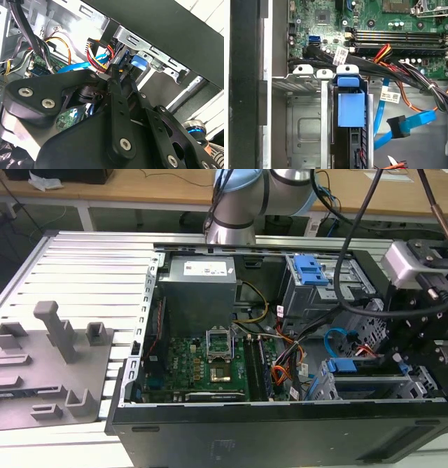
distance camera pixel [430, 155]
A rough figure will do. 31 centimetres.
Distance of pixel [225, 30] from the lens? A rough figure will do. 33 centimetres.
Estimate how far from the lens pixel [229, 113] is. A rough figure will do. 14 centimetres.
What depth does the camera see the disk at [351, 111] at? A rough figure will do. 16 centimetres.
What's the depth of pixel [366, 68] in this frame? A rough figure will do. 24 centimetres.
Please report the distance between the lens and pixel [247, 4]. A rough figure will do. 15 centimetres.
